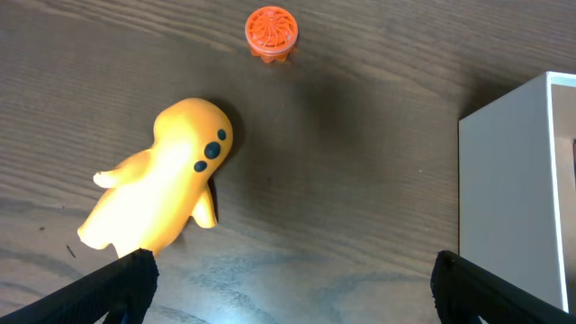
Given that the yellow figure toy won't move, must the small round orange ridged cap at (271, 23) go left or right to reach it?
[A] right
[B] left
-> B
Which way does the small round orange ridged cap at (271, 23) have to go in the picture to reach the yellow figure toy? Up or down?
[A] down
[B] up
-> A
